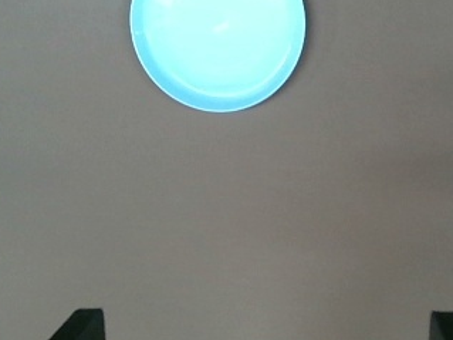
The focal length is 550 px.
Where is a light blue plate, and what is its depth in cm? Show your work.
Location: (216, 10)
Edges: (131, 21), (304, 21)
Apparent span = 304 - 131 = 173 px
Real span ≈ 18.3 cm
Distance from the camera = focal length · real span / apparent span = 550 · 18.3 / 173 = 58.2 cm
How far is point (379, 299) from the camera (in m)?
0.649
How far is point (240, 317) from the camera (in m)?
0.668
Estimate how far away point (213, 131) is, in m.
0.618
